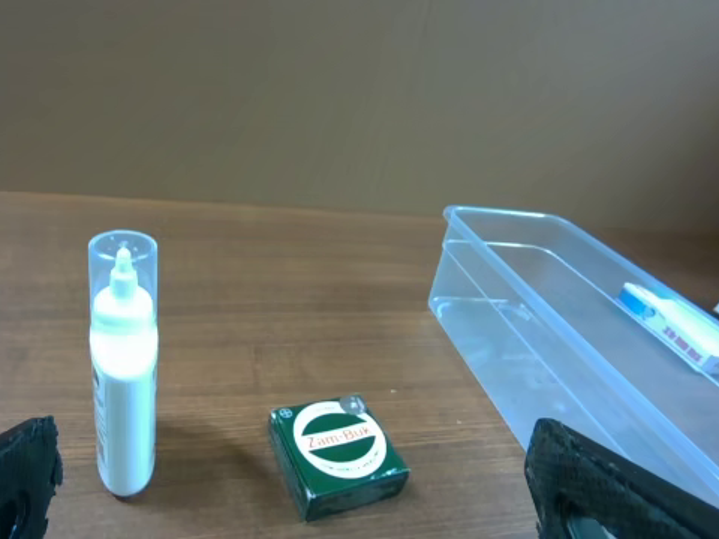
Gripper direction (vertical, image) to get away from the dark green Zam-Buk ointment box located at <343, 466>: up.
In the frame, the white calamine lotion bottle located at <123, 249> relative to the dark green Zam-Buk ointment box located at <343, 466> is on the left.
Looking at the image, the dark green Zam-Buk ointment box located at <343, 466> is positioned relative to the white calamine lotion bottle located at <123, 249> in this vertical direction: down.
